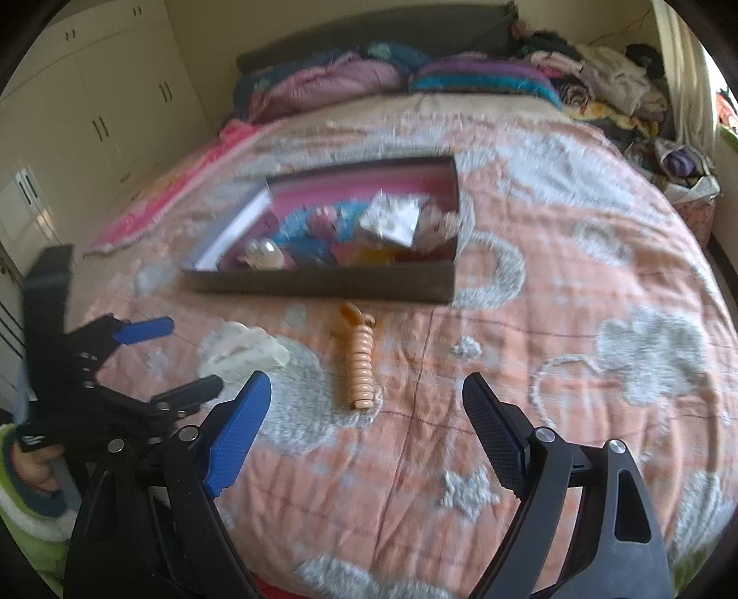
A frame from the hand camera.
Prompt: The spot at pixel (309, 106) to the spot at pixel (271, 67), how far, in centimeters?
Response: 40.5 centimeters

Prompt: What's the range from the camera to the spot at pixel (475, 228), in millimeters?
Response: 266 millimeters

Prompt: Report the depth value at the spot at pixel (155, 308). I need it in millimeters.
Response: 306 millimeters

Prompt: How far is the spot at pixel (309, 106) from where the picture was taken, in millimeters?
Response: 1104 millimeters

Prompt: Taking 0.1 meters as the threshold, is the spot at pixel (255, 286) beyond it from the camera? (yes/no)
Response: yes

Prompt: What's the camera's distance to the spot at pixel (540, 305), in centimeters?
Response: 19.1 centimeters

